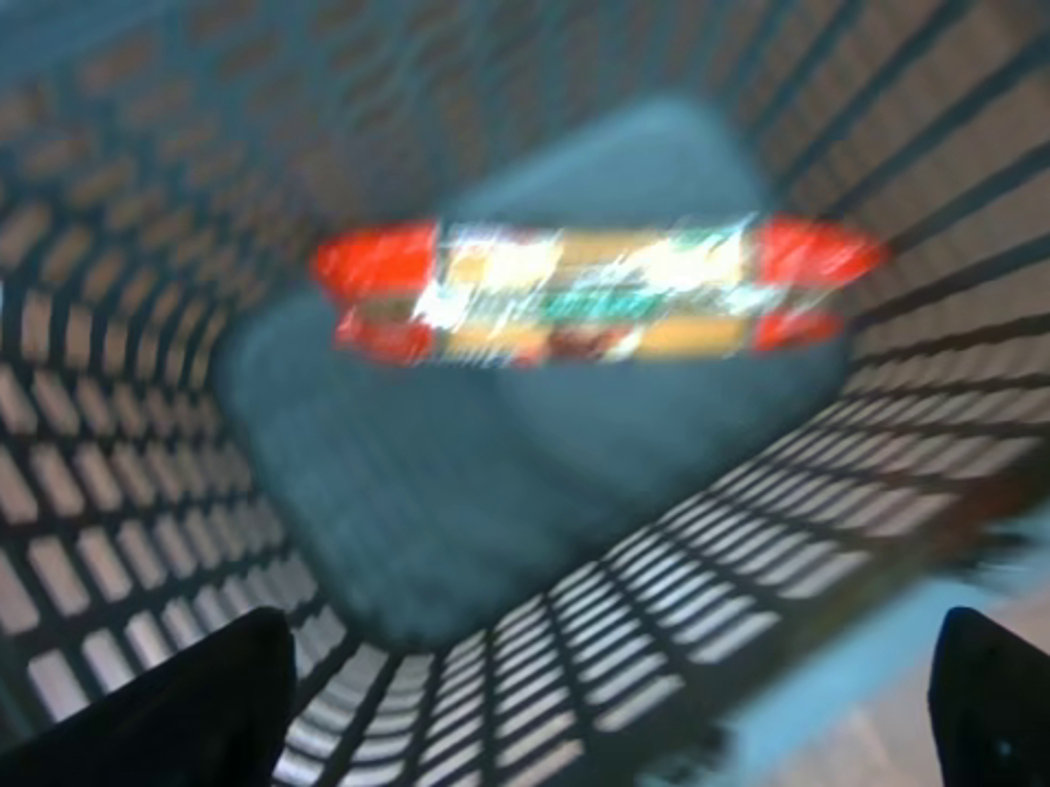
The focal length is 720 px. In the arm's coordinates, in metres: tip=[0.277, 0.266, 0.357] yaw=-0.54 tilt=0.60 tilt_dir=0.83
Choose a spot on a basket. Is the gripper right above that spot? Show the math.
Basket: pixel (562, 549)
Spot straight below the gripper: (524, 524)
Error right in the picture ≈ 0.023 m
Error up in the picture ≈ -0.015 m
Picture right, in the arm's axes = (cos(yaw), sin(yaw)) = (cos(-0.54), sin(-0.54)) = (0.858, -0.514)
Picture up, in the arm's axes = (-sin(yaw), cos(yaw)) = (0.514, 0.858)
Move = error right × picture right + error up × picture up = 0.023 × (0.858, -0.514) + (-0.015) × (0.514, 0.858) = (0.012, -0.025) m
New position = tip + move = (0.277, 0.266) + (0.012, -0.025) = (0.289, 0.241) m
Distance to move = √(0.012² + (-0.025)²) = 0.028 m
Lined up (within 0.02 m)? 0.028 ≥ 0.02, so no
